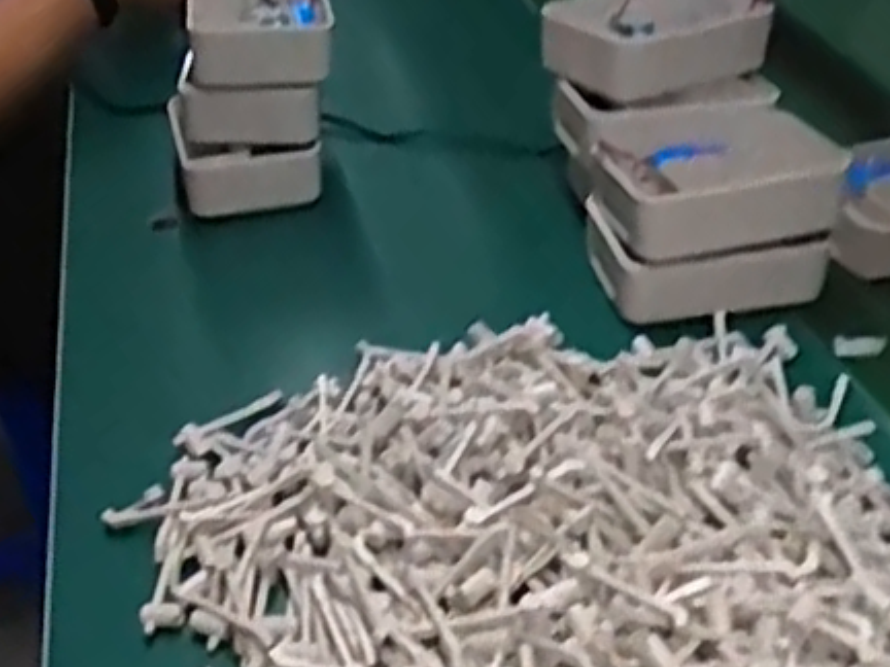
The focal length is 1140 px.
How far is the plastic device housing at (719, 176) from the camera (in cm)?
68.7
